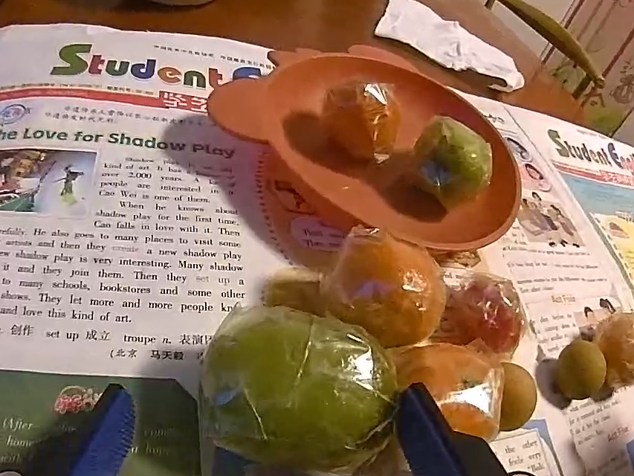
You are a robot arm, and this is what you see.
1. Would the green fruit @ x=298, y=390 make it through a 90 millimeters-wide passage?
yes
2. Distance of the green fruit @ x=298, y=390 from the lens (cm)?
approximately 10.7 centimeters
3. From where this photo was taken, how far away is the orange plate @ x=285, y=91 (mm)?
approximately 214 millimeters
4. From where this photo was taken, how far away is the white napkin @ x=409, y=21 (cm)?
approximately 38.9 centimeters
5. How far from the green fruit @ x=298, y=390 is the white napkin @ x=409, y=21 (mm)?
approximately 423 millimeters
